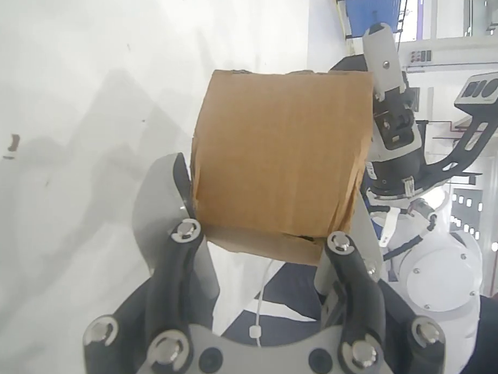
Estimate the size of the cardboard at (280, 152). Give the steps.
Physical span ≈ 8.6 cm
Endpoints: (276, 259), (284, 75)
Span in the image = √((284 − 276)² + (259 − 75)²) = 184 px
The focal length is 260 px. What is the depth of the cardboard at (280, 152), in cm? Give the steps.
Distance = focal length × physical span ÷ span in the image = 260 × 8.6 ÷ 184 = 12.2 cm
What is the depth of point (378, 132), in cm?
23.3
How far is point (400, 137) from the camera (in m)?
0.230
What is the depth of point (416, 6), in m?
5.440
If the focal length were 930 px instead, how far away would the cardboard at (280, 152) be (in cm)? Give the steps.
Distance = focal length × physical span ÷ span in the image = 930 × 8.6 ÷ 184 = 43.5 cm
